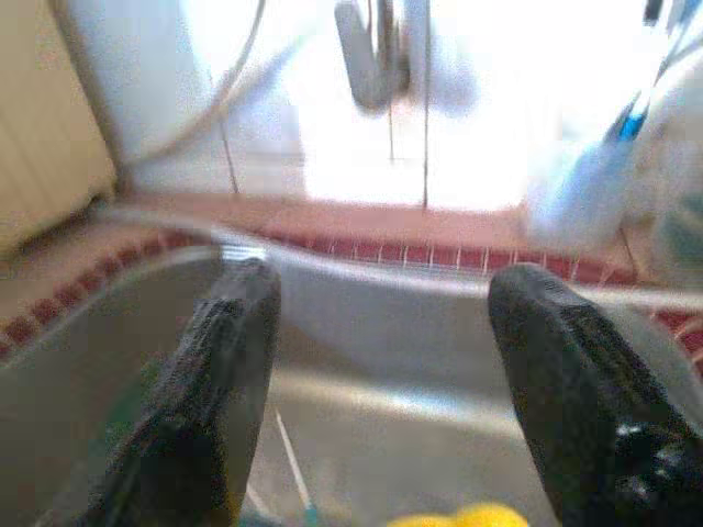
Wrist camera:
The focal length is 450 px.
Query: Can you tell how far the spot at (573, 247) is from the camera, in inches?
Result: 11.6
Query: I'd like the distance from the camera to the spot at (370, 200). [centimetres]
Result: 39.0
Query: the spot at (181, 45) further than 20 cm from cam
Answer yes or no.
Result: yes
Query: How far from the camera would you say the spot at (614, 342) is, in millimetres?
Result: 68
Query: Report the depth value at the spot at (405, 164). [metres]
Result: 0.365
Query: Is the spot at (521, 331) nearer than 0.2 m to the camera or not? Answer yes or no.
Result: yes
